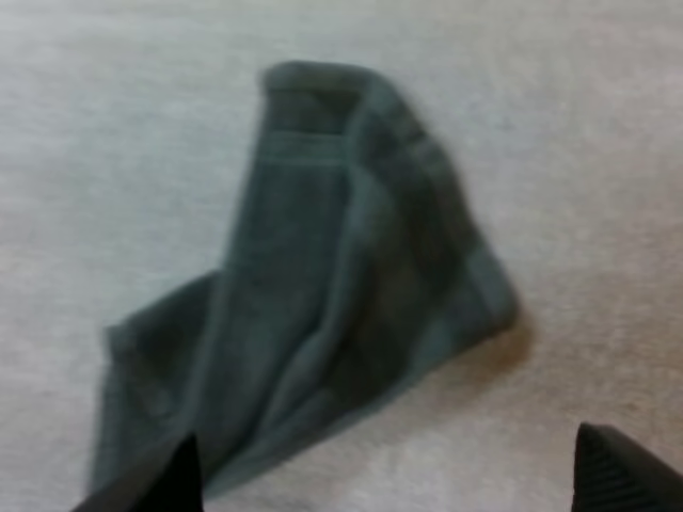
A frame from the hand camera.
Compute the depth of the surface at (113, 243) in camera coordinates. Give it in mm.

It's roughly 435 mm from the lens.

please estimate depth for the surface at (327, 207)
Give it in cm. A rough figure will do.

Maybe 40 cm.

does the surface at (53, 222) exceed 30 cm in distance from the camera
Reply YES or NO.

YES.

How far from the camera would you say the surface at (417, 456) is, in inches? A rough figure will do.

Depth: 15 in.

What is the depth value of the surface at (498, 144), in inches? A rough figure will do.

Estimated at 16 in.

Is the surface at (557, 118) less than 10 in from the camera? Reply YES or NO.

NO.

